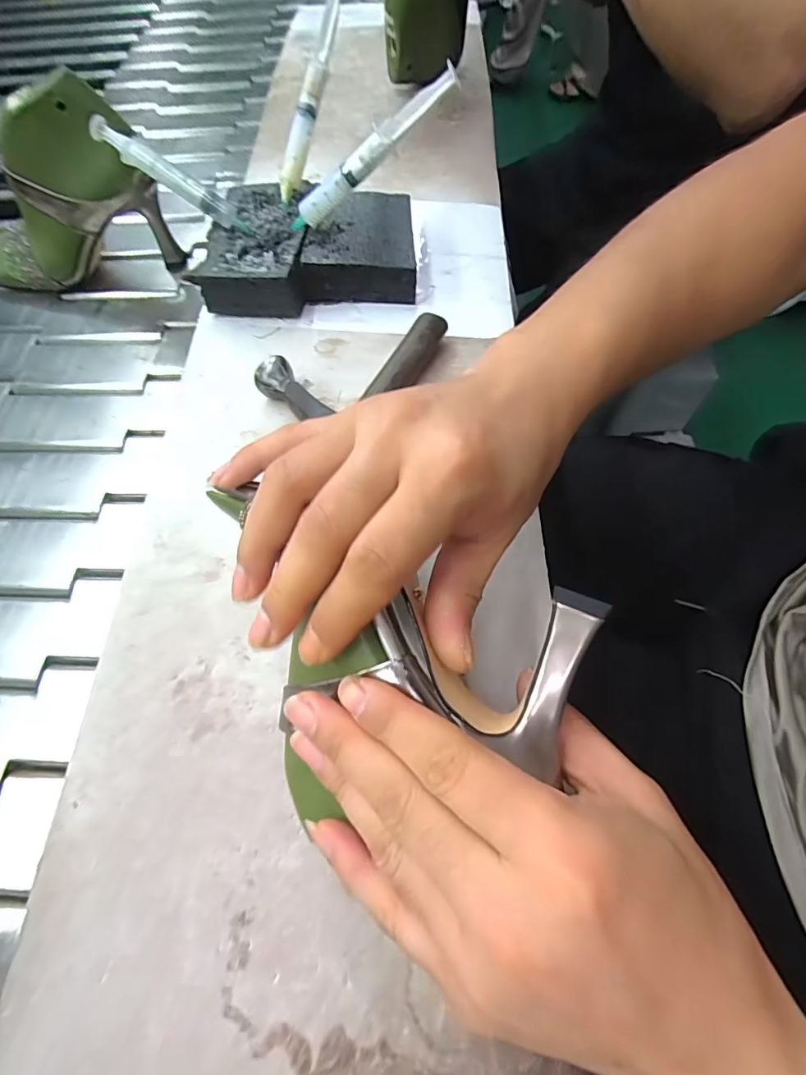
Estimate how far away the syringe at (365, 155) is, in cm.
32.7
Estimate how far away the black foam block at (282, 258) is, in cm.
38.2
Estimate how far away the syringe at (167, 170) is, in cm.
35.9
